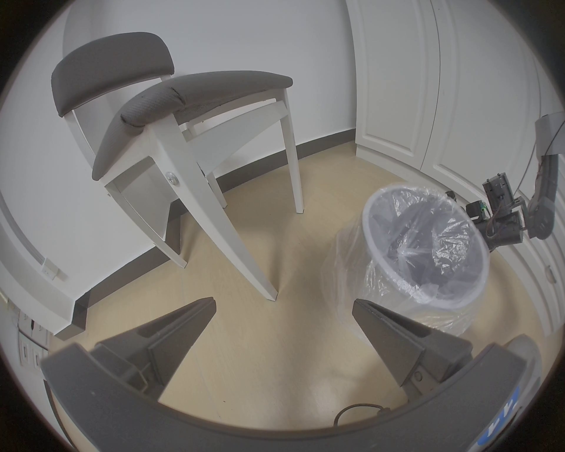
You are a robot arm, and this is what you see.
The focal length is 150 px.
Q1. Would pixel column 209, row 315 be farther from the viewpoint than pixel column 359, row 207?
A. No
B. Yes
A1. A. No

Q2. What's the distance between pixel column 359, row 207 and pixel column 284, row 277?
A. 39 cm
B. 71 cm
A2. A. 39 cm

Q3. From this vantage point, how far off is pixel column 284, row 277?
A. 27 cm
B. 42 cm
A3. B. 42 cm

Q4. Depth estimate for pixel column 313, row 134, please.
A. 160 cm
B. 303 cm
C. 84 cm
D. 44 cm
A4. C. 84 cm

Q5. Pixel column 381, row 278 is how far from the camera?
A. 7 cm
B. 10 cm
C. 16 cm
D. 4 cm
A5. C. 16 cm

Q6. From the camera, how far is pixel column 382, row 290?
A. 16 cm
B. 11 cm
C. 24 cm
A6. A. 16 cm

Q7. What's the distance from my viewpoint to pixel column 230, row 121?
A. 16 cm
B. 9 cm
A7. A. 16 cm

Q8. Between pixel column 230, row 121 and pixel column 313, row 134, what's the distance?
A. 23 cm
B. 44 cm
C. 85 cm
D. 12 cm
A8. C. 85 cm

